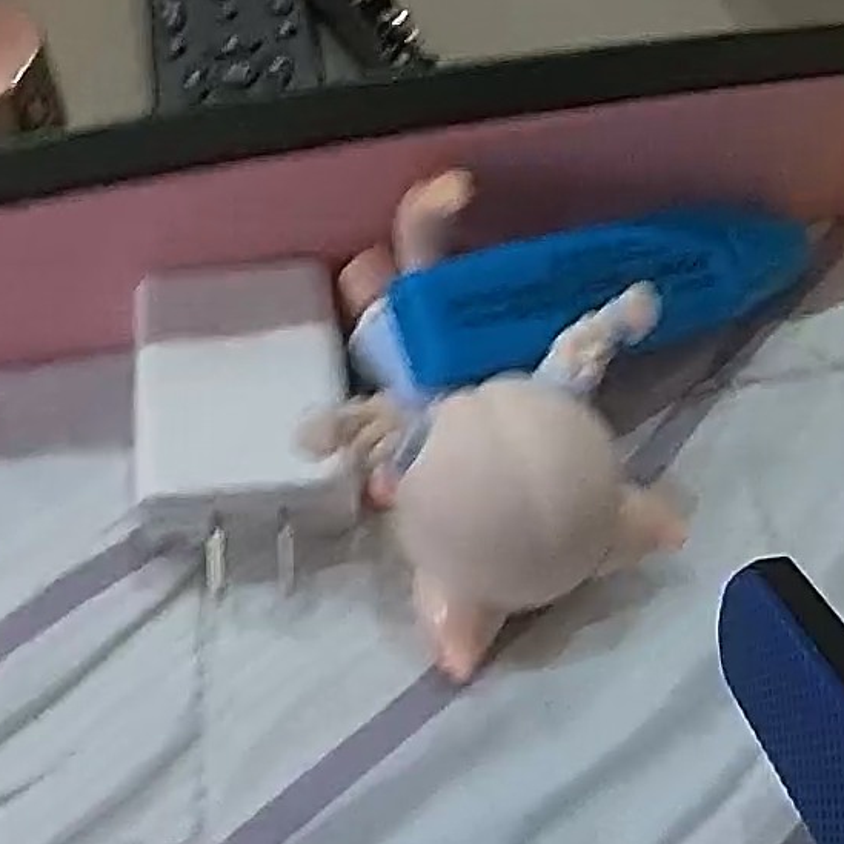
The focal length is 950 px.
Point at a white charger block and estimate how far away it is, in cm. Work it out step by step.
Position in the image: (234, 348)
Edge pixels: (135, 404), (345, 396)
Size in the image = √((345 − 135)² + (404 − 396)²) = 210 px
True size ≈ 3.9 cm
Distance = focal length × true size / size in the image = 950 × 3.9 / 210 = 17.6 cm
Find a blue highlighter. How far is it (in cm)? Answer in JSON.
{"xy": [481, 314], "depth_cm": 16.1}
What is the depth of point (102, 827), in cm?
13.7
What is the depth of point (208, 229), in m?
0.180
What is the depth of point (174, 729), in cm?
14.8
